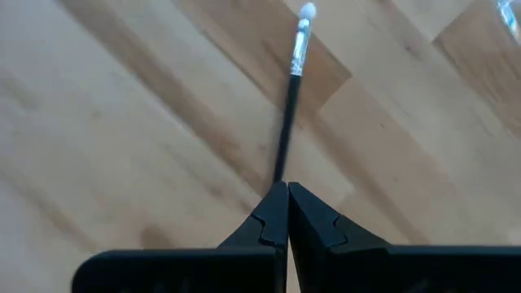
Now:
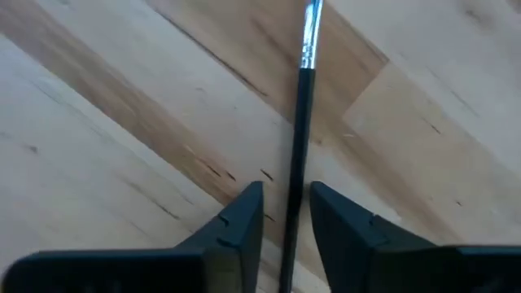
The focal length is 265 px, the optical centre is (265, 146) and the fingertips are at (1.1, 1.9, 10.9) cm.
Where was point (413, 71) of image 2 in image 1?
[368, 84]
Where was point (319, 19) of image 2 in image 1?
[306, 44]
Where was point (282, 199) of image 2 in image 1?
[271, 163]
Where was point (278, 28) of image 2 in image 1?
[279, 47]
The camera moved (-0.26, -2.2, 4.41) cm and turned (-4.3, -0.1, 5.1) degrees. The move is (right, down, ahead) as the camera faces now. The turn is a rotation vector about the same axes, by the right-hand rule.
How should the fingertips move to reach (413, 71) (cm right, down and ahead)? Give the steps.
Match in image 1: (368, 84)
Lens distortion: small
With the camera's turn undone = (368, 84) rotated by (4.3, 0.1, -5.1) degrees = (364, 53)
Disparity in x = 364 - 413 = -49 px
Pixels from centre = 364 - 265 = 99 px
Depth = (focal length * move right - pixels from centre * move ahead) / disparity = (265 * (-0.26) - 99 * 4.41) / (-49) = (-68.9 - 436.59) / (-49) = -505.49 / (-49) = 10.3 cm
Right of the camera = (x - centre x) * depth / focal length = (413 - 265) * 10.3 / 265 = 5.8 cm
Down from the camera = (y - centre y) * depth / focal length = (71 - 146) * 10.3 / 265 = -2.9 cm
Offset = (right, down, depth) - fingertips = (5.8, -2.9, 10.3) - (1.1, 1.9, 10.9) = (4.7, -4.8, -0.6) cm
Between the fingers? no
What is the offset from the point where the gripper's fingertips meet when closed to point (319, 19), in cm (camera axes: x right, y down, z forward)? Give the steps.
Match in image 1: (306, 44)
Lens distortion: small
With the camera's turn undone = (306, 44) rotated by (4.3, 0.1, -5.1) degrees = (297, 17)
Disparity in x = 297 - 319 = -22 px
Pixels from centre = 297 - 265 = 32 px
Depth = (focal length * move right - pixels from centre * move ahead) / disparity = (265 * (-0.26) - 32 * 4.41) / (-22) = (-68.9 - 141.12) / (-22) = -210.02 / (-22) = 9.5 cm
Right of the camera = (x - centre x) * depth / focal length = (319 - 265) * 9.5 / 265 = 1.9 cm
Down from the camera = (y - centre y) * depth / focal length = (19 - 146) * 9.5 / 265 = -4.6 cm
Offset = (right, down, depth) - fingertips = (1.9, -4.6, 9.5) - (1.1, 1.9, 10.9) = (0.8, -6.5, -1.4) cm
Between the fingers? no
